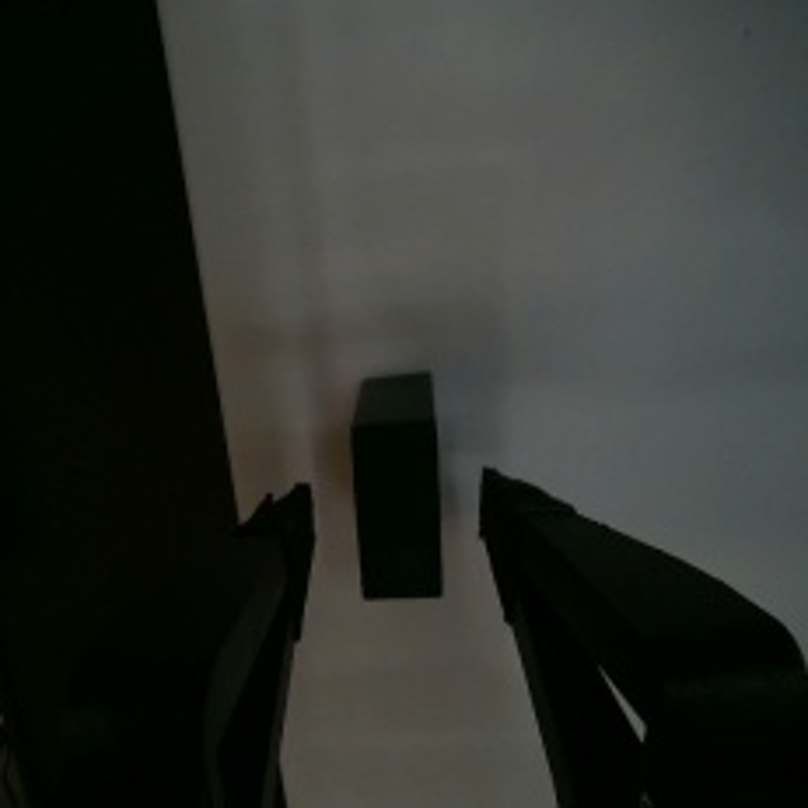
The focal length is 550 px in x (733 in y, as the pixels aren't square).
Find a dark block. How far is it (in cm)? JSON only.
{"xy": [393, 431], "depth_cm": 13.2}
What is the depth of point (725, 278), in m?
0.15
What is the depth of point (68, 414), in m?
0.17
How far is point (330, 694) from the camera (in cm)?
19.2
